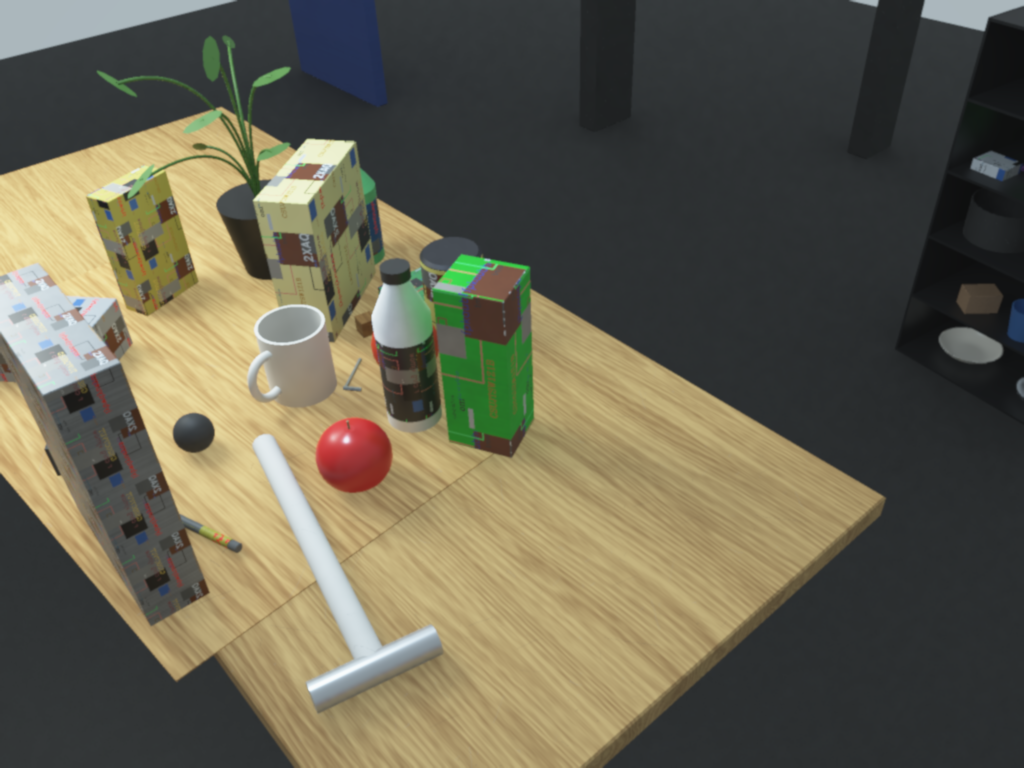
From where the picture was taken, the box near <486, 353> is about 87.4 centimetres away.
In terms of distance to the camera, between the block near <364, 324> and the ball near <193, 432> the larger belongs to the block.
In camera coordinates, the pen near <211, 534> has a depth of 87.1 centimetres.
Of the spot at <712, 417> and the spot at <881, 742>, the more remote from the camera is the spot at <881, 742>.
